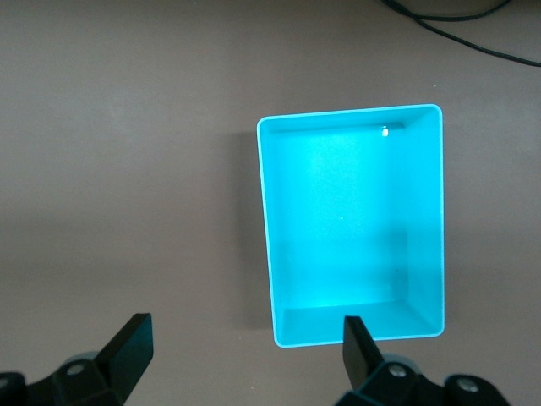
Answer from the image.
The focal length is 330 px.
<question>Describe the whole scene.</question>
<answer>An empty bright blue rectangular plastic container sits on a plain grey-brown surface, casting a soft shadow to its left. Two black gripper fingers reach in from the bottom edge, one overlapping the container's lower rim. Black cabling runs across the top right corner.</answer>
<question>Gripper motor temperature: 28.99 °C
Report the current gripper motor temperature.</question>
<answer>The gripper motor temperature is 28.99 °C.</answer>
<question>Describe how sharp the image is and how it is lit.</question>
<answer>Fairly sharp, with soft, dim lighting.</answer>
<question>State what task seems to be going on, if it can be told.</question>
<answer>Unclear; possibly reaching for or placing into a container.</answer>
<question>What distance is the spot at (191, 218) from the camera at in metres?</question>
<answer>0.535</answer>
